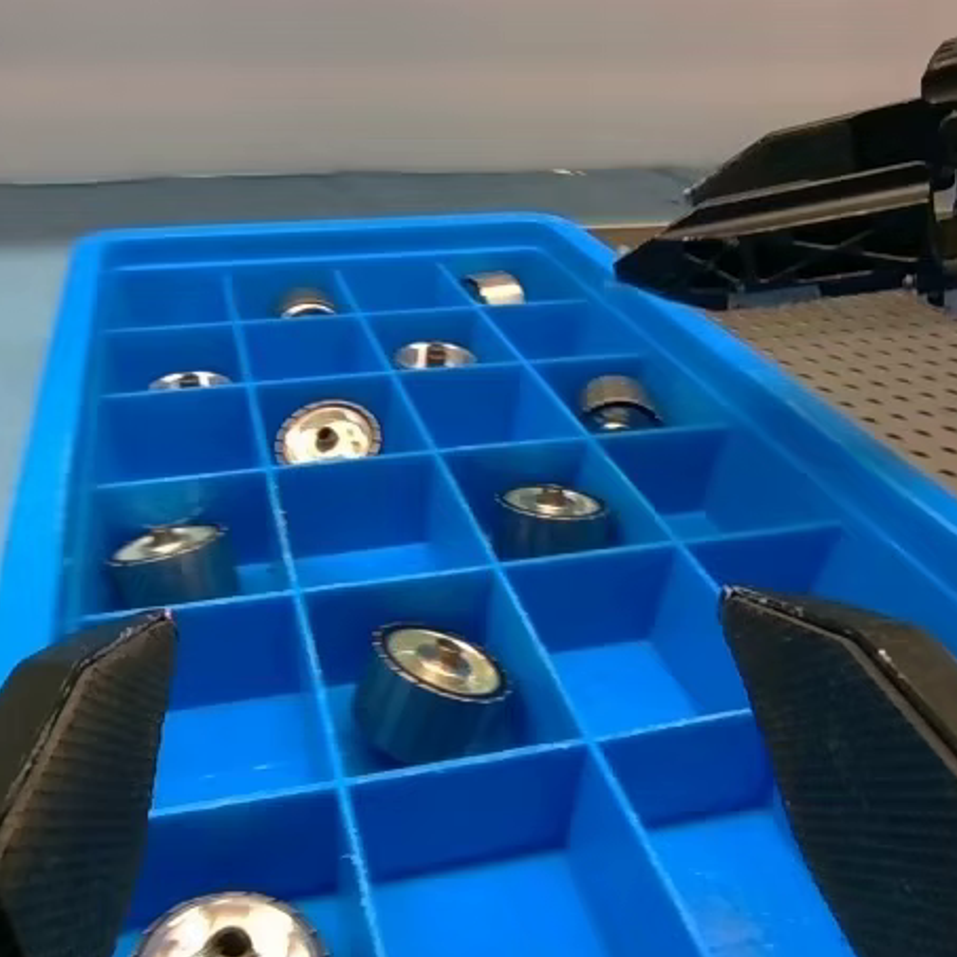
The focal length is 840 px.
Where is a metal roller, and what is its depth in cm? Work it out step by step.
Location: (432, 698)
Opposite edges: (358, 685), (508, 712)
Span in the image = √((508 − 358)² + (712 − 685)²) = 152 px
Physical span ≈ 3.5 cm
Depth = focal length × physical span ÷ span in the image = 840 × 3.5 ÷ 152 = 19.3 cm
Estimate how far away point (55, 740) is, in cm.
7.1
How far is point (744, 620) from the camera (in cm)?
9.9
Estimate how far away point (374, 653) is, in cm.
19.2
